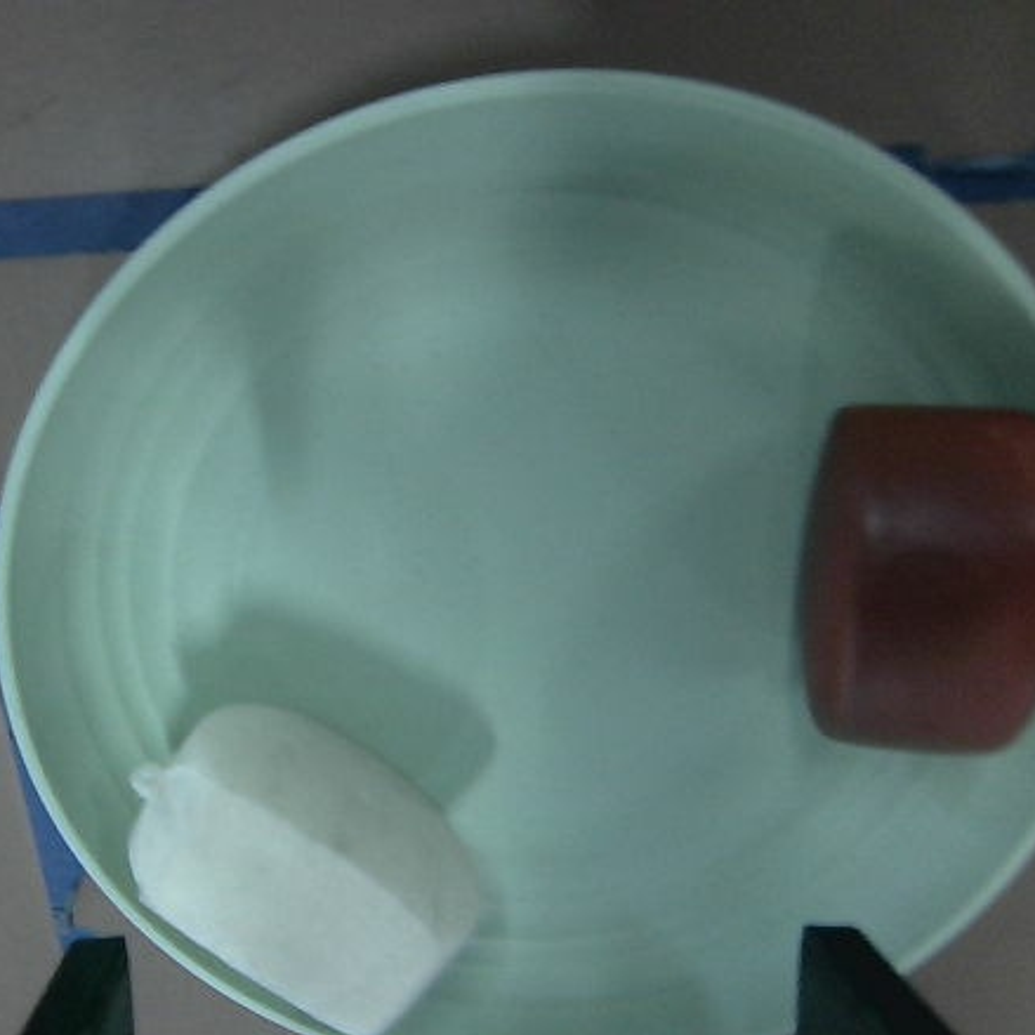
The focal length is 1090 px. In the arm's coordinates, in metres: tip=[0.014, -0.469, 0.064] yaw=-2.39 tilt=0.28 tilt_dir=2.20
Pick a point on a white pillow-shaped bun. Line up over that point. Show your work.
White pillow-shaped bun: pixel (305, 866)
Where the gripper would land: (444, 719)
Offset right in the image ~ -0.025 m
Offset up in the image ~ -0.007 m
Image right, in the arm's axes = (cos(yaw), sin(yaw)) = (cos(-2.39), sin(-2.39)) = (-0.731, -0.683)
Image up, in the arm's axes = (-sin(yaw), cos(yaw)) = (0.683, -0.731)
Move = offset right * image right + offset up * image up = -0.025 * (-0.731, -0.683) + (-0.007) * (0.683, -0.731) = (0.013, 0.022) m
New position = tip + move = (0.014, -0.469) + (0.013, 0.022) = (0.027, -0.447) m
Length of the move = sqrt(0.013**2 + 0.022**2) = 0.026 m
Lined up already (within 0.02 m)? 0.026 >= 0.02, so no
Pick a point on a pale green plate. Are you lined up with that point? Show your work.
Pale green plate: pixel (552, 284)
Where the gripper would land: (444, 719)
Offset right in the image ~ 0.018 m
Offset up in the image ~ 0.088 m
Image right, in the arm's axes = (cos(yaw), sin(yaw)) = (cos(-2.39), sin(-2.39)) = (-0.731, -0.683)
Image up, in the arm's axes = (-sin(yaw), cos(yaw)) = (0.683, -0.731)
Move = offset right * image right + offset up * image up = 0.018 * (-0.731, -0.683) + 0.088 * (0.683, -0.731) = (0.047, -0.077) m
New position = tip + move = (0.014, -0.469) + (0.047, -0.077) = (0.061, -0.546) m
Length of the move = sqrt(0.047**2 + (-0.077)**2) = 0.090 m
Lined up (within 0.02 m)? 0.090 >= 0.02, so no
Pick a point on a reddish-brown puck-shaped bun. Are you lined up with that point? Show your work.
Reddish-brown puck-shaped bun: pixel (934, 581)
Where the gripper would land: (444, 719)
Offset right in the image ~ 0.073 m
Offset up in the image ~ 0.048 m
Image right, in the arm's axes = (cos(yaw), sin(yaw)) = (cos(-2.39), sin(-2.39)) = (-0.731, -0.683)
Image up, in the arm's axes = (-sin(yaw), cos(yaw)) = (0.683, -0.731)
Move = offset right * image right + offset up * image up = 0.073 * (-0.731, -0.683) + 0.048 * (0.683, -0.731) = (-0.021, -0.085) m
New position = tip + move = (0.014, -0.469) + (-0.021, -0.085) = (-0.007, -0.554) m
Length of the move = sqrt((-0.021)**2 + (-0.085)**2) = 0.088 m
Lined up (within 0.02 m)? 0.088 >= 0.02, so no
